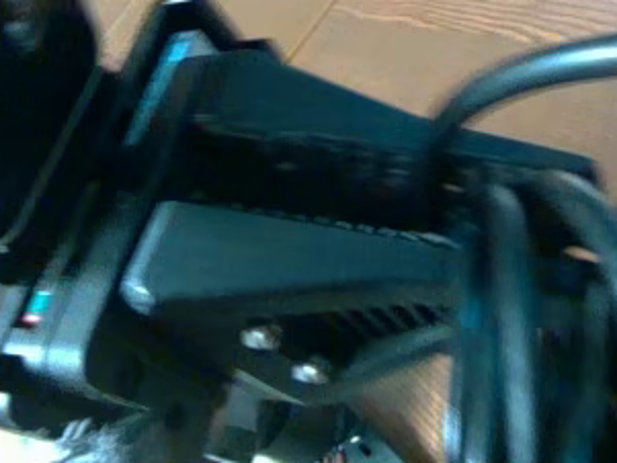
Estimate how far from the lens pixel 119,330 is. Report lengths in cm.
12.2
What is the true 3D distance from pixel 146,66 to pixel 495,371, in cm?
10.4
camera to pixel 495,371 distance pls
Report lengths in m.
0.081
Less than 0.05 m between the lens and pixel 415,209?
nope
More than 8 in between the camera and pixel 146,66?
nope
